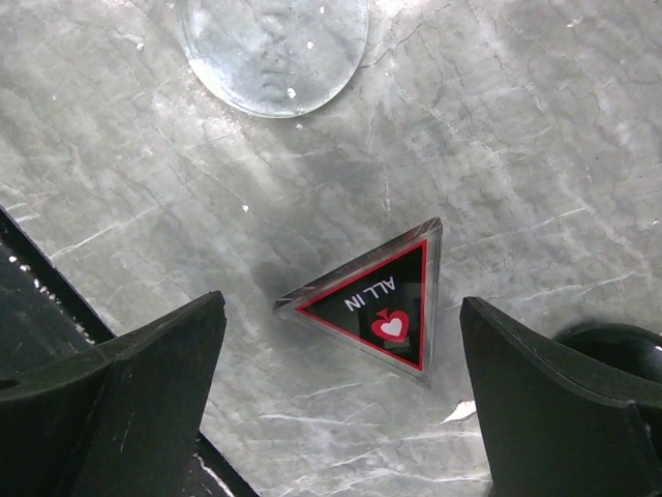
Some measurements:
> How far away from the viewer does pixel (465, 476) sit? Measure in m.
0.209 m
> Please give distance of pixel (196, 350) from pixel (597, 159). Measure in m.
0.142 m
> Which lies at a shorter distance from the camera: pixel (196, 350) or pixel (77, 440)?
pixel (77, 440)
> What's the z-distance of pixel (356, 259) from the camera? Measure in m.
0.169 m
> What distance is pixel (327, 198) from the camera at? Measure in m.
0.161 m
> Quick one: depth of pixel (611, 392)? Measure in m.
0.066 m
